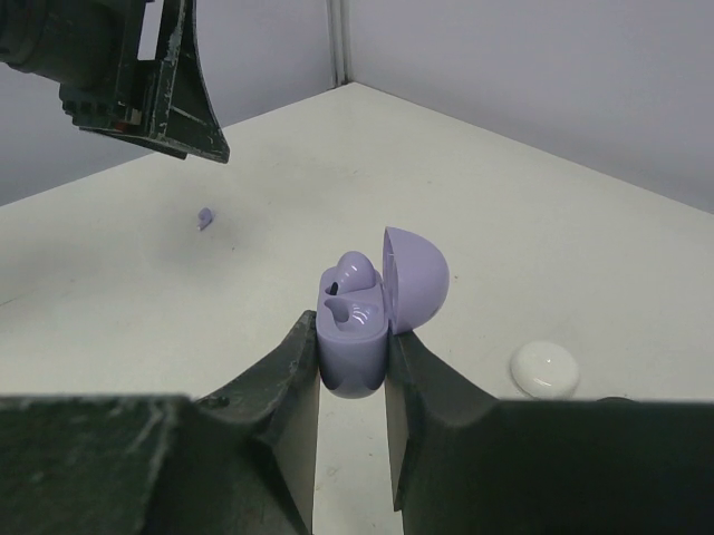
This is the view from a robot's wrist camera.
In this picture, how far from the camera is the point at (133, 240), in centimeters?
48.7
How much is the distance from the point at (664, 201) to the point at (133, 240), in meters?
0.620
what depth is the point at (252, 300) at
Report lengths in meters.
0.410
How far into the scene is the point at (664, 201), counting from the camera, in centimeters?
51.0
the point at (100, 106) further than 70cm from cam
No
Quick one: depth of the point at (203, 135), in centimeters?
33.2
